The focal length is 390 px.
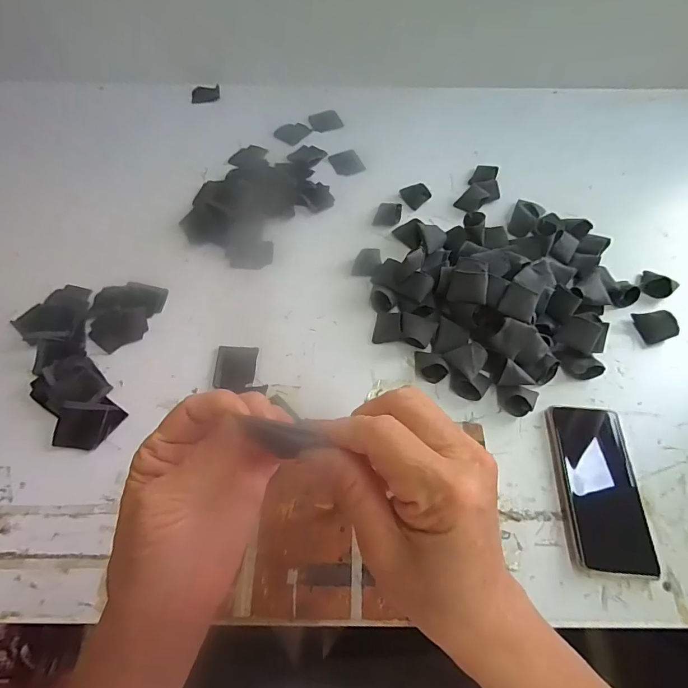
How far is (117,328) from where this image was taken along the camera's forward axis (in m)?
0.49

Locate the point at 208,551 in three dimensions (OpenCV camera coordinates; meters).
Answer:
(-0.066, 0.102, 0.189)

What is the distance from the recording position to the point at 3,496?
39.3 cm

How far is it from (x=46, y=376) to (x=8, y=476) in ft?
0.36

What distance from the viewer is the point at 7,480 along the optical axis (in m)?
0.40

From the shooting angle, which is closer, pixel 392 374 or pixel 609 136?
pixel 392 374

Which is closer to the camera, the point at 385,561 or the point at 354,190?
the point at 385,561

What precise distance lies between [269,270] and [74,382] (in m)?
0.27

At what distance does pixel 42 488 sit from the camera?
0.40 m

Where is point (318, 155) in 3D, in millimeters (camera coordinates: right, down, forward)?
(-43, -316, 650)

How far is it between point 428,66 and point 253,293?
0.68m

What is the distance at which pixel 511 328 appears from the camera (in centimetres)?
43.1

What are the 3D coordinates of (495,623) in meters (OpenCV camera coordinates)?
(0.061, 0.113, 0.157)

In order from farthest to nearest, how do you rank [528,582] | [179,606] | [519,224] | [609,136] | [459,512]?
[609,136] > [519,224] > [528,582] > [179,606] > [459,512]

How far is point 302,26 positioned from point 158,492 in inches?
36.53

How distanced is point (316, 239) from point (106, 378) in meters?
0.32

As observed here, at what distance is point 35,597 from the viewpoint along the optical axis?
35.2cm

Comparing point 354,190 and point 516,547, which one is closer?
point 516,547

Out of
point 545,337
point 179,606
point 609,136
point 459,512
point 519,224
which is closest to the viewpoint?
point 459,512

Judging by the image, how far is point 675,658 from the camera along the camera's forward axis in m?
0.72

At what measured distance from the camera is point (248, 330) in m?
0.49

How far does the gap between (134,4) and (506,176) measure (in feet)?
2.50

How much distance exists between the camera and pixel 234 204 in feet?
1.87
